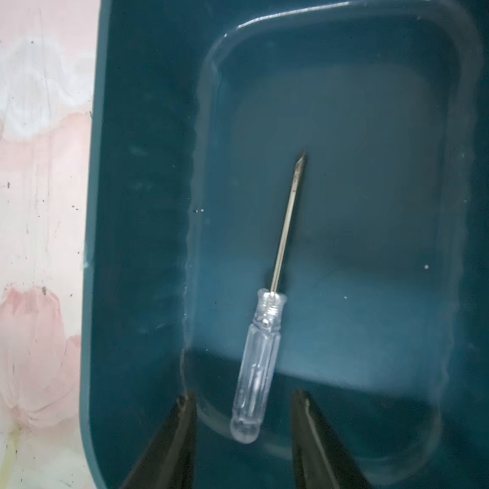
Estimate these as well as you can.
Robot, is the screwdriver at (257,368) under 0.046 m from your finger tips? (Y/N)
N
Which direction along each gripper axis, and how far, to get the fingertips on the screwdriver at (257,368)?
right 0.008 m, down 0.039 m and forward 0.050 m
